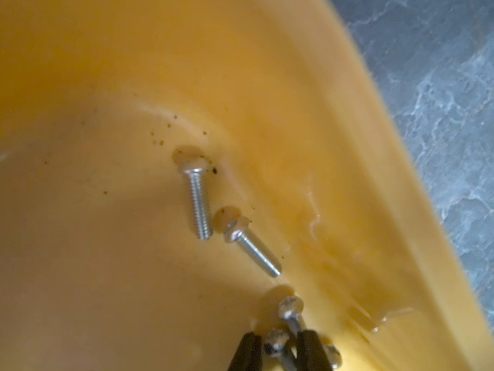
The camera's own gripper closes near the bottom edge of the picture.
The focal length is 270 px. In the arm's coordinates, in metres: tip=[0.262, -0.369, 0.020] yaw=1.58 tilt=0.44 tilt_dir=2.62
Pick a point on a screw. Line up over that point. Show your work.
Screw: pixel (275, 341)
Going straight down, the gripper lands at: (272, 351)
Gap right in the image ≈ 0.001 m
Gap up in the image ≈ 0.004 m
Image right, in the arm's axes = (cos(yaw), sin(yaw)) = (cos(1.58), sin(1.58)) = (-0.009, 1.000)
Image up, in the arm's axes = (-sin(yaw), cos(yaw)) = (-1.000, -0.009)
Move = gap right · image right + gap up · image up = 0.001 · (-0.009, 1.000) + 0.004 · (-1.000, -0.009) = (-0.004, 0.001) m
Goal = tip + move = (0.262, -0.369) + (-0.004, 0.001) = (0.258, -0.368) m
Distance to move = √((-0.004)² + 0.001²) = 0.004 m
Lined up to begin with (within 0.02 m)? 0.004 < 0.02, so yes
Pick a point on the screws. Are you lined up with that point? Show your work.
Screws: pixel (197, 203)
Going straight down, the gripper lands at: (272, 351)
Gap right in the image ≈ -0.024 m
Gap up in the image ≈ 0.049 m
Image right, in the arm's axes = (cos(yaw), sin(yaw)) = (cos(1.58), sin(1.58)) = (-0.009, 1.000)
Image up, in the arm's axes = (-sin(yaw), cos(yaw)) = (-1.000, -0.009)
Move = gap right · image right + gap up · image up = -0.024 · (-0.009, 1.000) + 0.049 · (-1.000, -0.009) = (-0.049, -0.024) m
Goal = tip + move = (0.262, -0.369) + (-0.049, -0.024) = (0.213, -0.393) m
Distance to move = √((-0.049)² + (-0.024)²) = 0.055 m
Lined up (within 0.02 m)? 0.055 ≥ 0.02, so no
